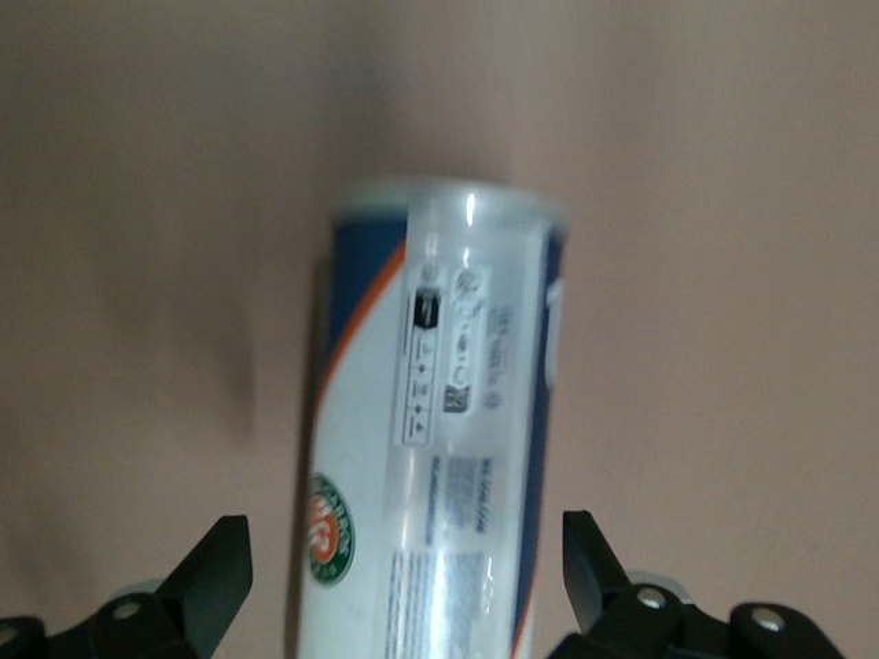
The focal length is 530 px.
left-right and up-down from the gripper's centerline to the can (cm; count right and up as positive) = (1, 3)
